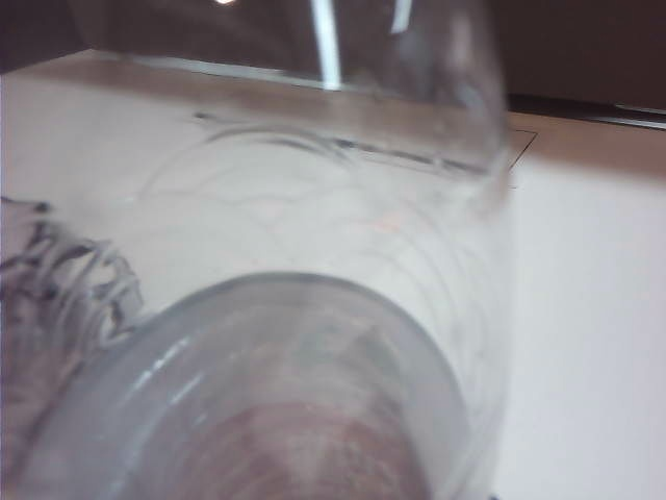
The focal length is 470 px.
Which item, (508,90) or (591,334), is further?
(508,90)

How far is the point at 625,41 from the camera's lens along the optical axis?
0.392 metres

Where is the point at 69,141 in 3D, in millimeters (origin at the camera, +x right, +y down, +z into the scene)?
(-297, -118, 524)

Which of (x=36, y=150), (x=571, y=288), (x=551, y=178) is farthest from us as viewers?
(x=36, y=150)

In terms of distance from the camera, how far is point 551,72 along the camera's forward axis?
1.444ft

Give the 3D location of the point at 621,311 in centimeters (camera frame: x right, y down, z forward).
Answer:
(14.8, 3.3, 24.9)

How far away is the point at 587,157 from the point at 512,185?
7.8cm

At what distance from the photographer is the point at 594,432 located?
19.7 cm

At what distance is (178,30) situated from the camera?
0.678 m

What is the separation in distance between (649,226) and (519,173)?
10.2cm

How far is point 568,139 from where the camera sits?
0.419 metres

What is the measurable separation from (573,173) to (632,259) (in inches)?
4.31

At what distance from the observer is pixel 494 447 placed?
196 millimetres

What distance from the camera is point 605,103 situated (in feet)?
1.444

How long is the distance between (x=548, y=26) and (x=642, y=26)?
0.239 feet

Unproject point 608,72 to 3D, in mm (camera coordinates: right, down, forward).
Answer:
(234, -153, 413)

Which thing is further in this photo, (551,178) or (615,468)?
(551,178)

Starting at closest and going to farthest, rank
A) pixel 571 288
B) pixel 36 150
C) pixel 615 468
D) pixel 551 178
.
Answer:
pixel 615 468 → pixel 571 288 → pixel 551 178 → pixel 36 150

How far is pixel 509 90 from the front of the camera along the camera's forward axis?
1.559 ft

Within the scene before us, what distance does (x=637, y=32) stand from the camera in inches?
15.12

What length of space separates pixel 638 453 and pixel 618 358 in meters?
0.050

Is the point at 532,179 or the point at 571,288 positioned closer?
the point at 571,288
